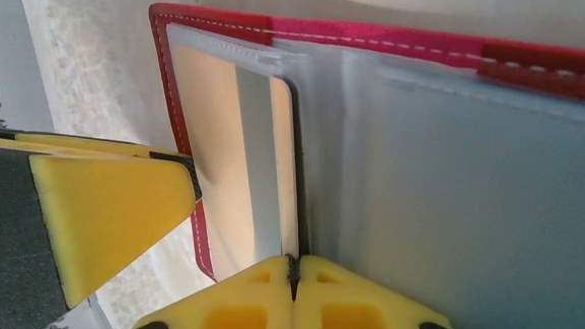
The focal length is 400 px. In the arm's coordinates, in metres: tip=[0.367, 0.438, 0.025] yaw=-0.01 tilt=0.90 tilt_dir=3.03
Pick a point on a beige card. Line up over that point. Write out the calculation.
Beige card: at (217, 154)
Spot straight below the gripper: (317, 265)
Error right in the image: about -0.043 m
Error up in the image: about 0.015 m
Image right, in the arm's axes = (cos(yaw), sin(yaw)) = (cos(-0.01), sin(-0.01)) = (1.000, -0.010)
Image up, in the arm's axes = (-sin(yaw), cos(yaw)) = (0.010, 1.000)
Move = error right * image right + error up * image up = -0.043 * (1.000, -0.010) + 0.015 * (0.010, 1.000) = (-0.043, 0.015) m
New position = tip + move = (0.367, 0.438) + (-0.043, 0.015) = (0.324, 0.453) m
Distance to move = sqrt((-0.043)^2 + 0.015^2) = 0.046 m
Lined up already (within 0.02 m)? 0.046 >= 0.02, so no
